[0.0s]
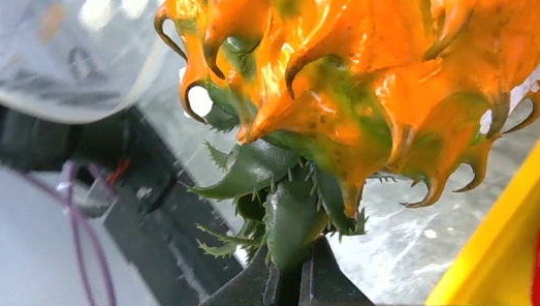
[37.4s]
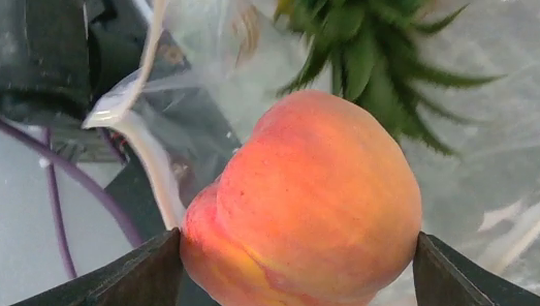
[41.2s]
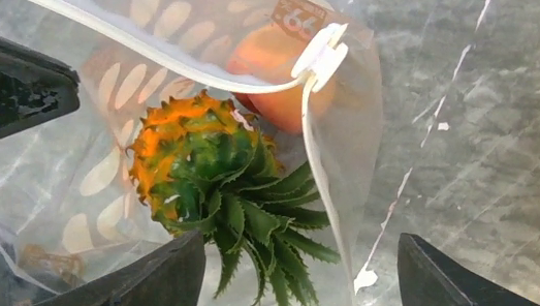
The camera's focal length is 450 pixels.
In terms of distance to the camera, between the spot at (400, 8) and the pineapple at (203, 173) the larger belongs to the spot at (400, 8).
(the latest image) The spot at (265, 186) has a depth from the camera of 20.8 cm.
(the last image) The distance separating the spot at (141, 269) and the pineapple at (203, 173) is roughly 9.3 cm.
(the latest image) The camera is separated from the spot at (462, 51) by 32.3 cm.
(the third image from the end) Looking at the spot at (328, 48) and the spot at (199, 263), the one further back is the spot at (199, 263).
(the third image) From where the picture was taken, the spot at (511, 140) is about 29.9 cm away.
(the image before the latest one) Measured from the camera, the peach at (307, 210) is 12.0 cm away.
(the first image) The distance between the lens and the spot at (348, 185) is 9.9 cm.
